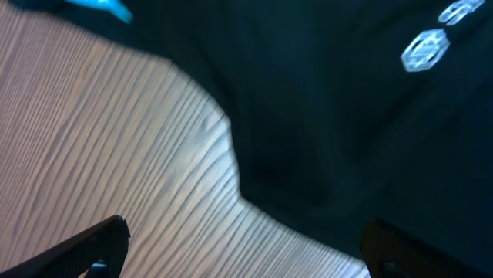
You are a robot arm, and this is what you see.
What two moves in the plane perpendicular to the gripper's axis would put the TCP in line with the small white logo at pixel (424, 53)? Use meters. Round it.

It's 0.12 m to the right and 0.05 m up in the gripper's frame.

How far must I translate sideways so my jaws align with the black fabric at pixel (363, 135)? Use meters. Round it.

Maybe 0.09 m to the right.

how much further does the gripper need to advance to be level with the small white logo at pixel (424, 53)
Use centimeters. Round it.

Still 10 cm.

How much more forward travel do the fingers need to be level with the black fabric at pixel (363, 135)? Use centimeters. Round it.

9 cm or so.

